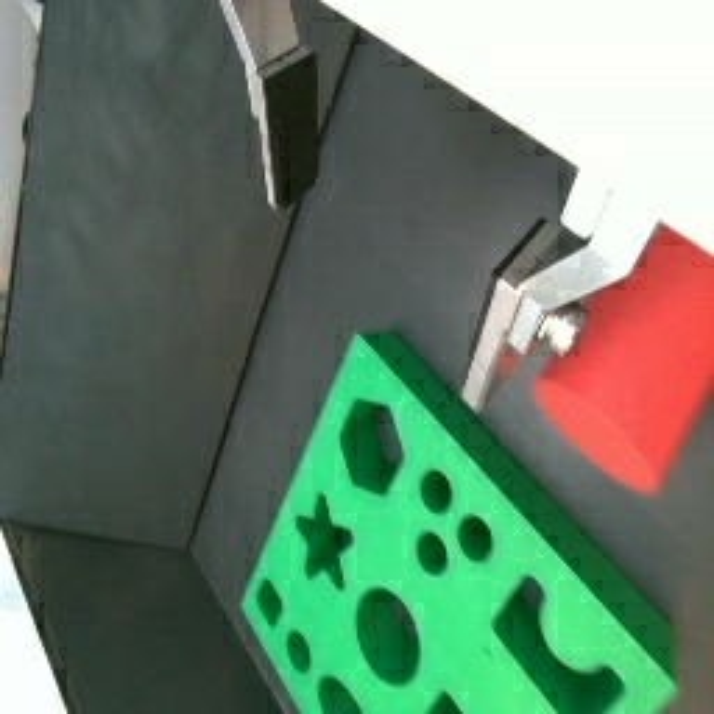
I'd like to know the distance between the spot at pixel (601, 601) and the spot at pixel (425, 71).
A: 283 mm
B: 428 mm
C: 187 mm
A

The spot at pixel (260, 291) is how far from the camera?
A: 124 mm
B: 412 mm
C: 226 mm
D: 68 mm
B

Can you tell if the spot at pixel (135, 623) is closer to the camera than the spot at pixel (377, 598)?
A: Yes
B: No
B

